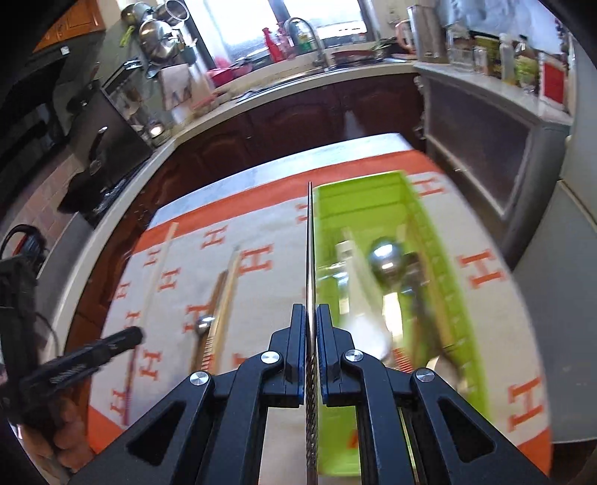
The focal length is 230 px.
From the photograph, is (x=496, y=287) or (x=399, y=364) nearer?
(x=399, y=364)

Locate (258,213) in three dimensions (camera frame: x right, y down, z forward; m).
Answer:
(-0.080, -0.068, 0.355)

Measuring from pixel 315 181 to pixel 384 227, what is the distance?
6.23 inches

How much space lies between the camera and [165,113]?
0.81 metres

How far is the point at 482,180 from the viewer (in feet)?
1.69

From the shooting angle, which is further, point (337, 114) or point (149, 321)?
point (337, 114)

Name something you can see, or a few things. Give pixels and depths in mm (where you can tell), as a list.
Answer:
- sink [300,77]
- thin metal chopstick [309,253]
- green slotted tray [358,193]: 275 mm
- metal spoon [384,257]: 218 mm

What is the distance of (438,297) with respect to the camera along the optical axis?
0.606 feet

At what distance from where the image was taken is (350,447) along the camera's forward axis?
5.12 inches

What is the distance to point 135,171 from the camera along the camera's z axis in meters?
0.68

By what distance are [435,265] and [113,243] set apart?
2.418 feet

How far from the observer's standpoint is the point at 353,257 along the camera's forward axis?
0.703 feet

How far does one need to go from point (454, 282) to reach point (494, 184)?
54.5cm

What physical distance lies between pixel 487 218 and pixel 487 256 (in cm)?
51.9

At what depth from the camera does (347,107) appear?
2.509 feet

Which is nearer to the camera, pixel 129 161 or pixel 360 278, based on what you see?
pixel 360 278

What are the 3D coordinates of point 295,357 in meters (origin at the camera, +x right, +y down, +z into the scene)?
(-0.005, 0.036, 0.076)

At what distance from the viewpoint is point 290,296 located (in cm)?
24.4
